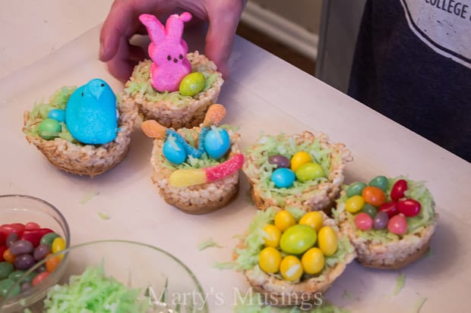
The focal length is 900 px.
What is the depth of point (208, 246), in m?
0.619
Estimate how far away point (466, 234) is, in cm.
60.9
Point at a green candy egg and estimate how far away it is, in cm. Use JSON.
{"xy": [298, 239], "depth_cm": 56.2}
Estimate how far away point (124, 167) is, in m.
0.674
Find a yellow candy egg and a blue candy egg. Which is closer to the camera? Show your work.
Yellow candy egg: pixel (327, 240), depth: about 56.2 cm
Blue candy egg: pixel (216, 142), depth: about 62.5 cm
Depths: 56.2 < 62.5
Closer to the camera: yellow candy egg
